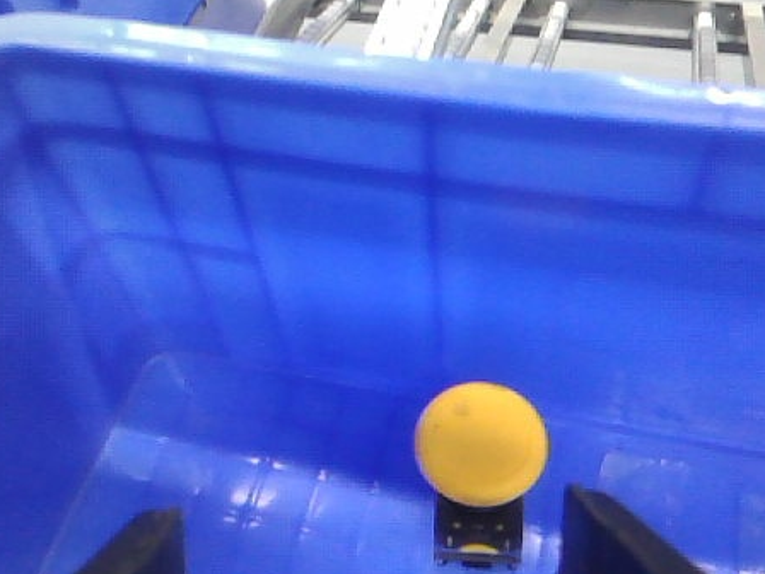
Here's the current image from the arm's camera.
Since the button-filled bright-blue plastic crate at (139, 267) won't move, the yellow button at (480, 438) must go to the left in the image to meet it.
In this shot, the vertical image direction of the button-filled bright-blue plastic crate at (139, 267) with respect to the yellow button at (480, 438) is up.
